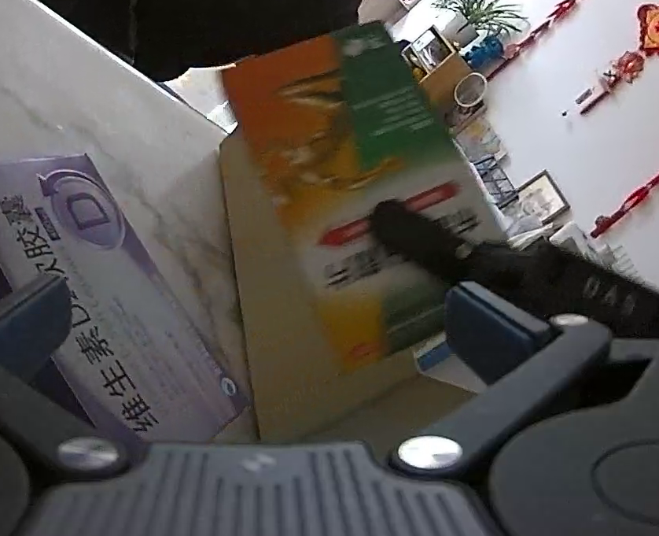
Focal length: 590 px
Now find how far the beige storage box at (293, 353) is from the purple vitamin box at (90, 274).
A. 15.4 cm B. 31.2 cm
A.
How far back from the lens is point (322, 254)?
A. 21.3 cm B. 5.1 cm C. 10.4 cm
A.
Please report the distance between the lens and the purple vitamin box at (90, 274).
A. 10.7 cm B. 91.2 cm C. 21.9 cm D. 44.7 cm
C.
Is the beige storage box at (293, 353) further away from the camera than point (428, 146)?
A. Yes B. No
A.
